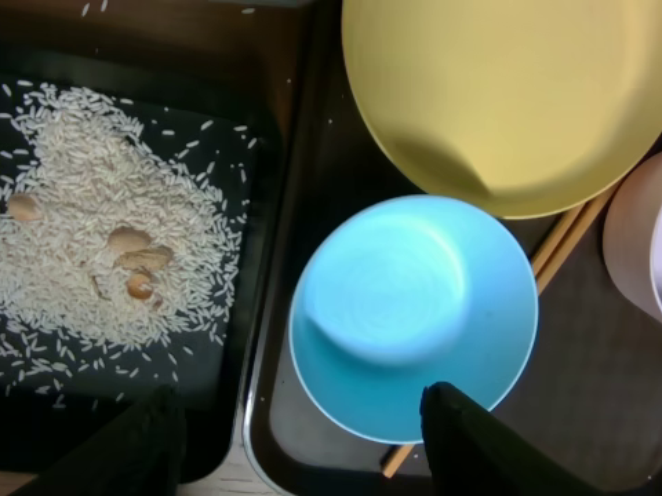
Quick sanity check: is the light blue bowl at <414, 305> closer than 7.4 centimetres to the end effector tips? (Y/N)
N

what's the in-plane offset to the yellow plate at <519, 91> from the tool tip's line
Use cm. No need to be exact. Just the number. Positive means right and up.
[12, 4]

how far is the hand from the black tray at <617, 401> at the finger tips
Use cm. No need to be exact. Just the number.
28

